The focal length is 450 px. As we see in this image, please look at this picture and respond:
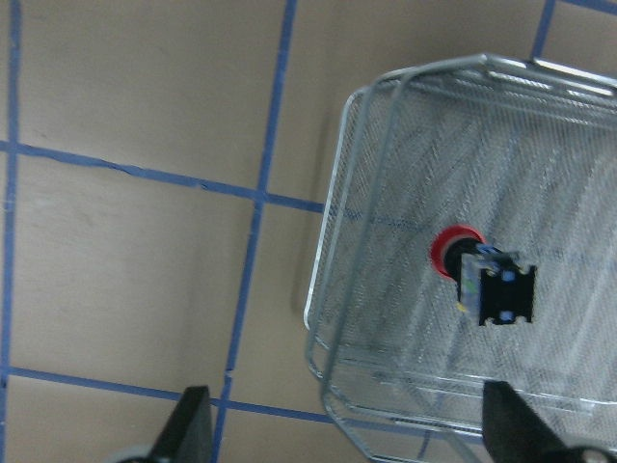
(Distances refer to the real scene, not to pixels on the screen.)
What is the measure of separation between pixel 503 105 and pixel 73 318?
0.519 m

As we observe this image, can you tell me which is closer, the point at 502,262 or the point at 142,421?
the point at 502,262

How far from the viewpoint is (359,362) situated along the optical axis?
520mm

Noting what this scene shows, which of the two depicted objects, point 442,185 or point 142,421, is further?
point 142,421

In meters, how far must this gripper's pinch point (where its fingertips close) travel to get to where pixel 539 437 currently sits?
0.067

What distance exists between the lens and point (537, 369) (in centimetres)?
50.9

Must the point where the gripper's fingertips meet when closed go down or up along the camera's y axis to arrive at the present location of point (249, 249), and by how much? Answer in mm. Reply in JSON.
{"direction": "up", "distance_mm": 38}

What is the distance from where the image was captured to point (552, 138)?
46.4 centimetres

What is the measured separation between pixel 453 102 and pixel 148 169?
32.4 cm

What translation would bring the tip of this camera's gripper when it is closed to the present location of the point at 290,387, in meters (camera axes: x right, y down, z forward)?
(-0.035, 0.125, 0.366)

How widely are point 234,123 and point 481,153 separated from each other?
0.258 metres

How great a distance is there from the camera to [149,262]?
49.1 centimetres

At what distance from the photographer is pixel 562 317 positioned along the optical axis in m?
0.498

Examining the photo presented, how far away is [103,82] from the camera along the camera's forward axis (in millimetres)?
451

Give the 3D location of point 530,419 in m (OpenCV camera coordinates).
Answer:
(0.058, 0.050, 0.118)

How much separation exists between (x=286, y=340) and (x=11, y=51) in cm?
41.3

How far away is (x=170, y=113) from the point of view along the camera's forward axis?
0.459 metres

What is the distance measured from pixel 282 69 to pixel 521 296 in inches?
12.04

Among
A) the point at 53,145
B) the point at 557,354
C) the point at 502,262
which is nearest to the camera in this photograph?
the point at 502,262

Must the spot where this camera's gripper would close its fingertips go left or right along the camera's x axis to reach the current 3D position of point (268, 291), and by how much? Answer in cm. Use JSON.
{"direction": "left", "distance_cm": 5.9}

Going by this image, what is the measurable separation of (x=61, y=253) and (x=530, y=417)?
49.3 cm

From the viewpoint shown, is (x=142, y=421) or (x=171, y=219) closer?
(x=171, y=219)

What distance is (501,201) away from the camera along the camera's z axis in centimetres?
46.8

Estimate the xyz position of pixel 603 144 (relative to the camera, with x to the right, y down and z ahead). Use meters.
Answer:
(0.307, -0.091, 0.467)

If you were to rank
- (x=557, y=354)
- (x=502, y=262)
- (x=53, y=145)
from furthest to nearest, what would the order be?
1. (x=557, y=354)
2. (x=53, y=145)
3. (x=502, y=262)

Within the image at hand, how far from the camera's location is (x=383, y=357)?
519 mm

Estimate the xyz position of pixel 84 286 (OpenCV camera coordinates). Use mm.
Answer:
(-249, 61, 494)
